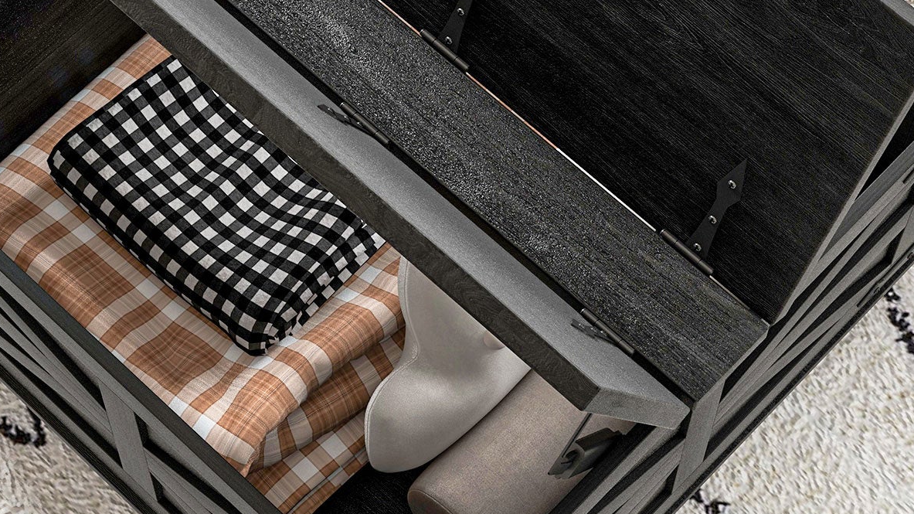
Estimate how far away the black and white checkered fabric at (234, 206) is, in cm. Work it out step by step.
Endpoints: (96, 110), (320, 307)
Real size ≈ 27.4 cm
Size in the image = √((320 − 96)² + (307 − 110)²) = 298 px
Focal length ≈ 1840 px
Distance from the camera = focal length × real size / size in the image = 1840 × 27.4 / 298 = 169.2 cm
